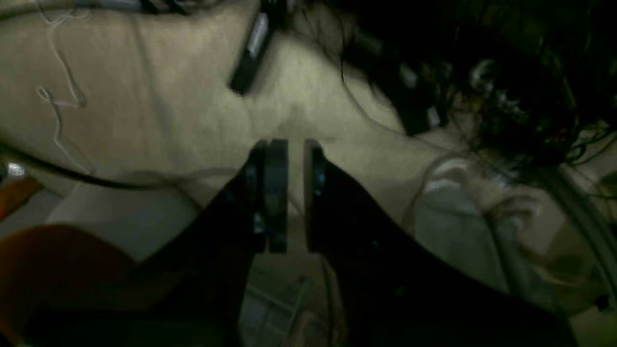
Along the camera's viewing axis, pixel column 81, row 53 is 20.7 centimeters out.
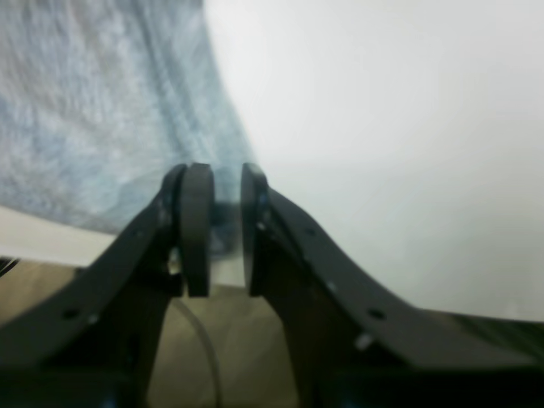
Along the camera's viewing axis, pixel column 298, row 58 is 11.8 centimeters out.
